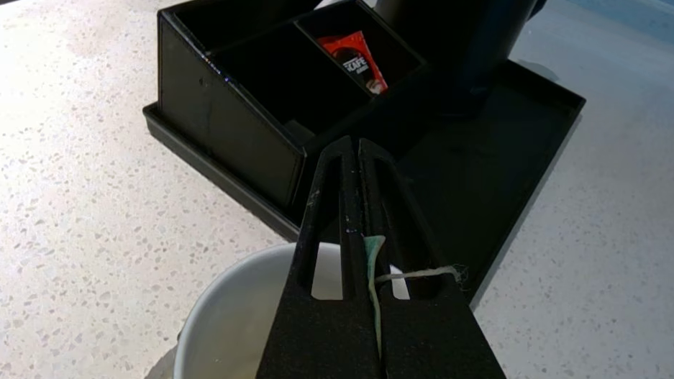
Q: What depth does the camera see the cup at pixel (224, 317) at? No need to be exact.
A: About 15 centimeters.
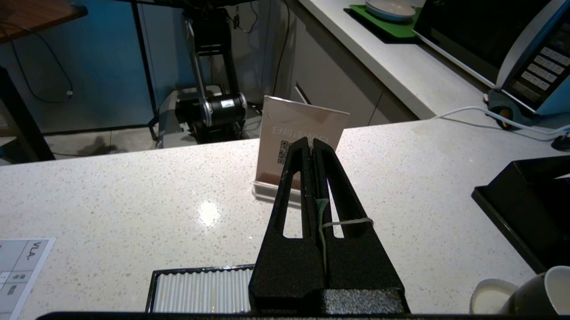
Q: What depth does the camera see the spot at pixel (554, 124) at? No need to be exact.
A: About 72 centimeters.
